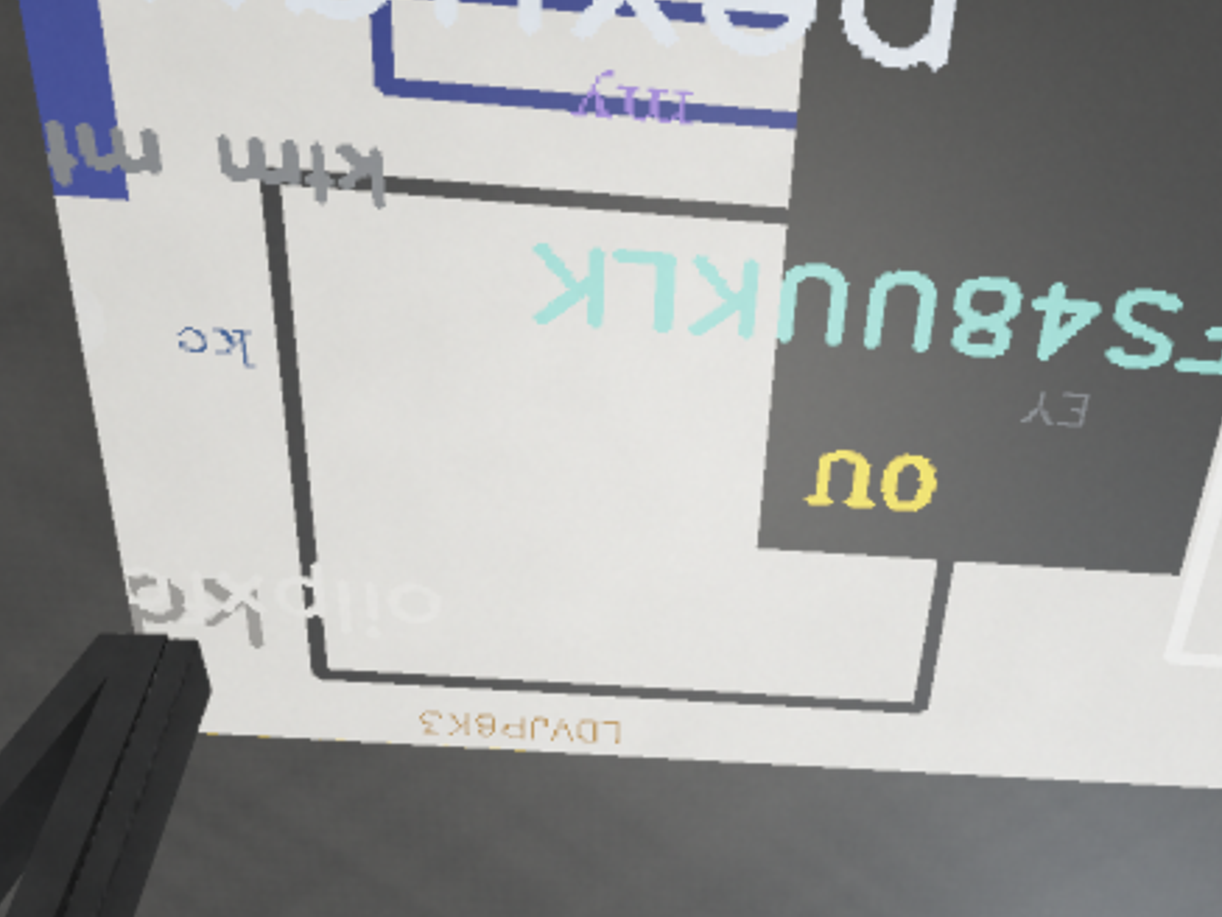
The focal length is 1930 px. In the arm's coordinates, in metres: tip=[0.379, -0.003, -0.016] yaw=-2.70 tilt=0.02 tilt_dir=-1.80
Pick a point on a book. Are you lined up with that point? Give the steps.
Book: at (756, 185)
Where the gripper would land: (815, 108)
Offset right in the picture ≈ -0.006 m
Offset up in the picture ≈ -0.007 m
Picture right, in the arm's axes = (cos(yaw), sin(yaw)) = (cos(-2.70), sin(-2.70)) = (-0.904, -0.427)
Picture up, in the arm's axes = (-sin(yaw), cos(yaw)) = (0.427, -0.904)
Move = offset right * picture right + offset up * picture up = -0.006 * (-0.904, -0.427) + (-0.007) * (0.427, -0.904) = (0.002, 0.009) m
New position = tip + move = (0.379, -0.003) + (0.002, 0.009) = (0.381, 0.006) m
Length of the move = sqrt(0.002^2 + 0.009^2) = 0.009 m
Lined up (within 0.02 m)? 0.009 < 0.02, so yes
